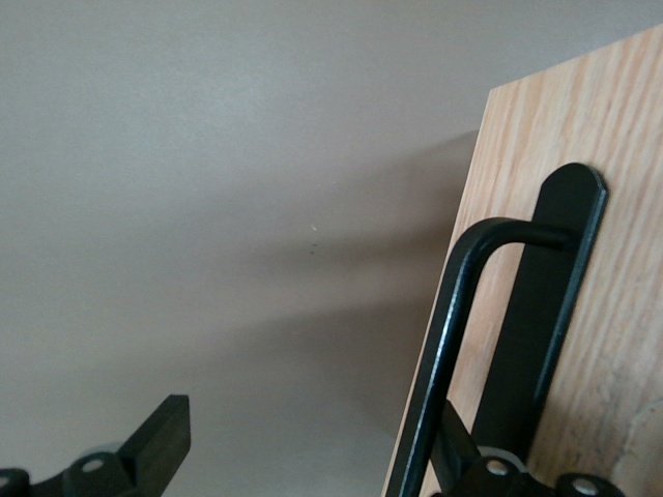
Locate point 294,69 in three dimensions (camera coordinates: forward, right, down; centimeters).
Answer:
(33.9, -3.4, -15.6)

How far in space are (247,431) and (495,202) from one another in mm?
334

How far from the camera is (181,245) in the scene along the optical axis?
0.36 metres

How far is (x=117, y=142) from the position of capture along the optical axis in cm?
33.3

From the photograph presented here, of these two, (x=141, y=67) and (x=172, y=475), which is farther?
(x=141, y=67)

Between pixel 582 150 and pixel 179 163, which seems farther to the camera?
pixel 179 163

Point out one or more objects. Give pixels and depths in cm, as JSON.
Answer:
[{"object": "handle", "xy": [457, 299], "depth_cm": 12.5}]

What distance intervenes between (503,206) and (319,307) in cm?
22.9

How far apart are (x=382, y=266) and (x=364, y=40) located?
20.0cm

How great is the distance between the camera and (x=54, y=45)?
0.31m

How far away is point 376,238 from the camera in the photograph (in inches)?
14.87

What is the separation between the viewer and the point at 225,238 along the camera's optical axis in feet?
1.18

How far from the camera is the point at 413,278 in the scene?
15.37 inches

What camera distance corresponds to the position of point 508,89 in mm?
211

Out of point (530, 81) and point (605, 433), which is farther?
point (530, 81)

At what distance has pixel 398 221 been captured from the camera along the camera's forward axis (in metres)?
0.38

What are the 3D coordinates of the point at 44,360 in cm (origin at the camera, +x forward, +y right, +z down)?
(36.2, -26.3, 9.7)

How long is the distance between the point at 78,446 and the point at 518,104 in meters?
0.46
